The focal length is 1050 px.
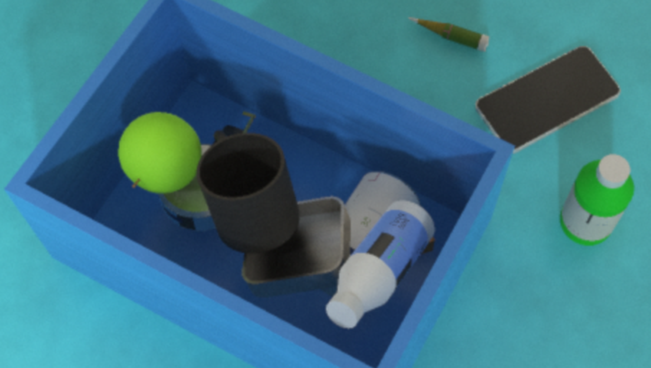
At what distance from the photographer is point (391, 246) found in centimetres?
94.1

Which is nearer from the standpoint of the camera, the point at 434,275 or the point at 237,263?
the point at 434,275

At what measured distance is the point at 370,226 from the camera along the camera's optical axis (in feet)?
3.308

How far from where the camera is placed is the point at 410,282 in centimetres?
108.5

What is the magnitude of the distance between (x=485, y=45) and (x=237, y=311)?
46.8 centimetres

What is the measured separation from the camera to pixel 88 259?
102.3 centimetres

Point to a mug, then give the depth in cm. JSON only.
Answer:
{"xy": [246, 176], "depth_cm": 101.9}

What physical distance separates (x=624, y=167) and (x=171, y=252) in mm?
467

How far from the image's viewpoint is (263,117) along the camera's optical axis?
1.169 meters

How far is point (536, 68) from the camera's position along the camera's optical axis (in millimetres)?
1187

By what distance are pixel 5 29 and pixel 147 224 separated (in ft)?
0.987

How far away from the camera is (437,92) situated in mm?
1183

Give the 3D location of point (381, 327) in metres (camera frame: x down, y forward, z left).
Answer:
(0.145, 1.065, -0.057)

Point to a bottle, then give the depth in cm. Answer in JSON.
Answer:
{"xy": [597, 200], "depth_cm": 101.6}

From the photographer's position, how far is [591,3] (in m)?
1.231

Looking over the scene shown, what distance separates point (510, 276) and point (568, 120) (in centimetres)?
19.7

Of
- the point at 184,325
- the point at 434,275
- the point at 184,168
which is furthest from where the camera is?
the point at 184,325

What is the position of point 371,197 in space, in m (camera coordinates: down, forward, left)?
(0.013, 1.026, -0.045)

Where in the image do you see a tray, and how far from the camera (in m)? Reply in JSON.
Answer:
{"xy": [303, 252], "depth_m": 0.999}
